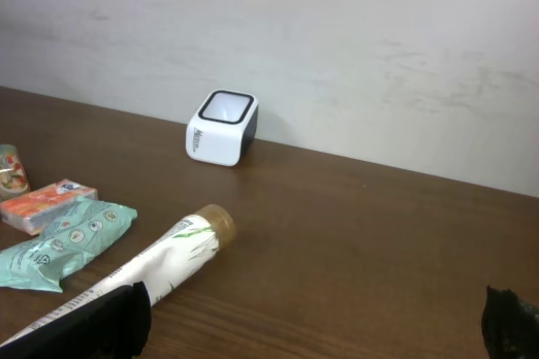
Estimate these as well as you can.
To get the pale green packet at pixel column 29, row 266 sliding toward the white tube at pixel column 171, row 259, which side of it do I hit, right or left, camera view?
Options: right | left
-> left
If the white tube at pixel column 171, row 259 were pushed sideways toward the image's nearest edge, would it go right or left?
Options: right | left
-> left
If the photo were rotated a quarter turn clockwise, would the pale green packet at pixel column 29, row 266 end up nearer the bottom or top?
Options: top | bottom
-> top
